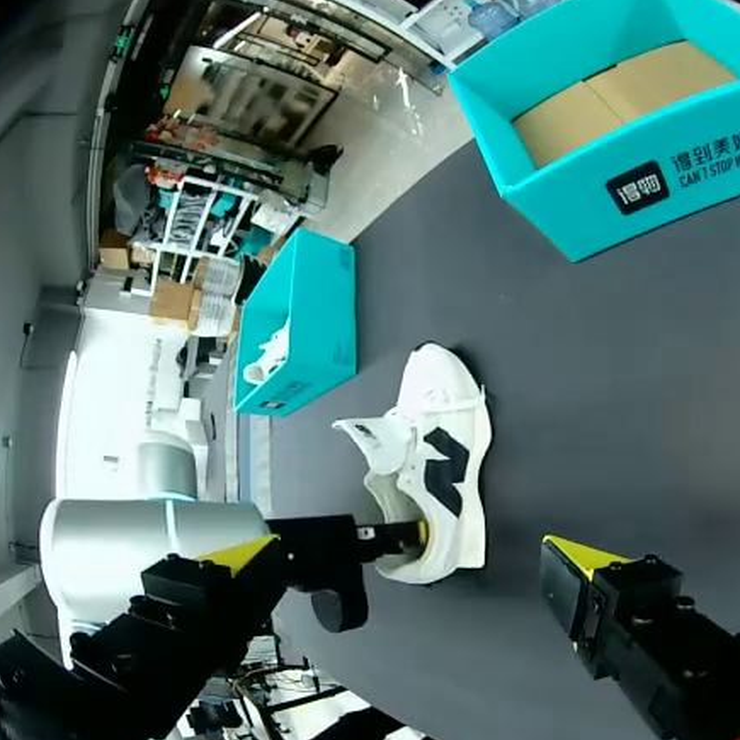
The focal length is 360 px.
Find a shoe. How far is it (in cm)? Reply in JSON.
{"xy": [426, 448], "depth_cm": 39.1}
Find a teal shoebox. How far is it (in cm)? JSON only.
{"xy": [305, 291], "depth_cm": 60.3}
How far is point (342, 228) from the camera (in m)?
2.497
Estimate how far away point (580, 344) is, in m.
0.338
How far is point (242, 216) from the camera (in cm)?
296.2
